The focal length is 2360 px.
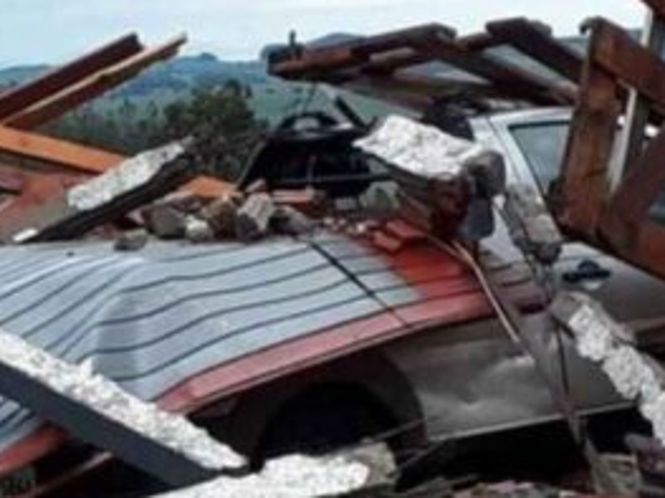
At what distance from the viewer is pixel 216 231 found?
11.8m

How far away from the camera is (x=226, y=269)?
36.0ft

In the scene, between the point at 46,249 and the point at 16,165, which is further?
the point at 16,165

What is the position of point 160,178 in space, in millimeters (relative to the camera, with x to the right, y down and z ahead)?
(-958, -396, 13183)

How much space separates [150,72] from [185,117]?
5.61 metres

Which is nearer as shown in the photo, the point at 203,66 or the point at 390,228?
the point at 390,228

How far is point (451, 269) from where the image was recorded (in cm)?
1127

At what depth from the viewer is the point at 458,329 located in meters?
11.1

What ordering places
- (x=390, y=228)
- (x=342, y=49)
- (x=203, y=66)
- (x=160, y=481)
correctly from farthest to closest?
(x=203, y=66) > (x=342, y=49) > (x=390, y=228) > (x=160, y=481)

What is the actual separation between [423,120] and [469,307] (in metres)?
1.61

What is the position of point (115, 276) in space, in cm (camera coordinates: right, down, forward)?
(-100, 13, 1081)

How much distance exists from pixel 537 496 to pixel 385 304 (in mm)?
1148

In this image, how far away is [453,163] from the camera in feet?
35.9

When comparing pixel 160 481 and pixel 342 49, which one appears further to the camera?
pixel 342 49

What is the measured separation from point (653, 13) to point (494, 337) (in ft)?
5.60

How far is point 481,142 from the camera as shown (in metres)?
11.8

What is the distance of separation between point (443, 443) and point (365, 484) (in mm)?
1738

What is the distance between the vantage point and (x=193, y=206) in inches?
493

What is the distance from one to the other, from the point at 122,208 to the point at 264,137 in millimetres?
898

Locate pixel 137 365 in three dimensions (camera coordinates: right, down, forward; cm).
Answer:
(-83, 50, 1011)

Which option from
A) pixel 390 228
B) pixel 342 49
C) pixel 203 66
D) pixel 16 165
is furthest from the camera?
pixel 203 66

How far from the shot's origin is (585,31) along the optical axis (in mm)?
11426

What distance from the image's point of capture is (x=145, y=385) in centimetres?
997
